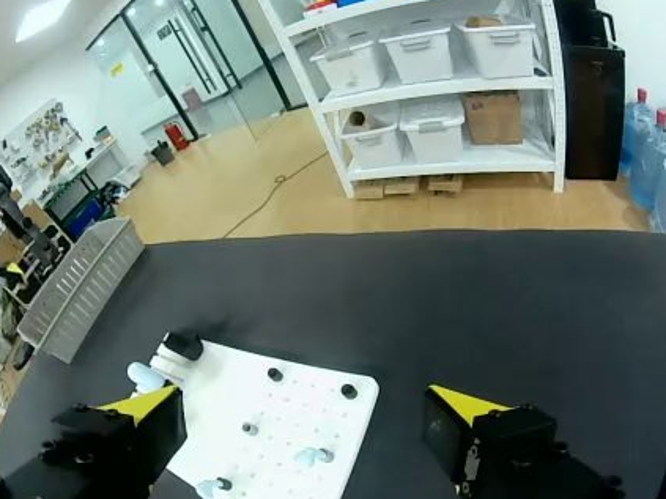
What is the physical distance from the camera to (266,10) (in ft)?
3.875

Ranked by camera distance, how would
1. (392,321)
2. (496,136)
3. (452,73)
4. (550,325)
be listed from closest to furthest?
(550,325) → (392,321) → (452,73) → (496,136)

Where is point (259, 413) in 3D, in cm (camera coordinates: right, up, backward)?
(-7.0, -15.6, -28.5)

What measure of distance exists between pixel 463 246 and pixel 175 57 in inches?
163.79

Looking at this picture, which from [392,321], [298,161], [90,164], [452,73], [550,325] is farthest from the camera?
[90,164]

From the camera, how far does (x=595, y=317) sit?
9.26 inches

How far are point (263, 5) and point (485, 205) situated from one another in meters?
1.372

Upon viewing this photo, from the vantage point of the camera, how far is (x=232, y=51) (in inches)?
117.91

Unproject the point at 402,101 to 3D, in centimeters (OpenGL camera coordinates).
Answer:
(35.9, 76.4, -157.1)

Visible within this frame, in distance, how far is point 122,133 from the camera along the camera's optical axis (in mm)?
3673

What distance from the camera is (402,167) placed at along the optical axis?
63.13 inches

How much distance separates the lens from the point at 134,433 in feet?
0.207

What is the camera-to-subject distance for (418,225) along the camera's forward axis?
59.76 inches

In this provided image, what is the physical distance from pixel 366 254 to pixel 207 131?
13.847ft

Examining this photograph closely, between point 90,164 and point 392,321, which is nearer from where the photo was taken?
point 392,321

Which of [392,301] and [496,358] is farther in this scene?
[392,301]

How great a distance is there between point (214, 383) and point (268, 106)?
366.7 centimetres

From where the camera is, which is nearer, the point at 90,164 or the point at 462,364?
the point at 462,364

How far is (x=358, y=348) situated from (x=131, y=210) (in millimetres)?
3661

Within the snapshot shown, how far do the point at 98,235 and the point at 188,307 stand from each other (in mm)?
476

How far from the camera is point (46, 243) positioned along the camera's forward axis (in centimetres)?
169.8

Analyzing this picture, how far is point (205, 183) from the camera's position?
2.780 meters

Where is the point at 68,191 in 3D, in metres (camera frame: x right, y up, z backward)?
(-2.997, 0.744, -2.889)
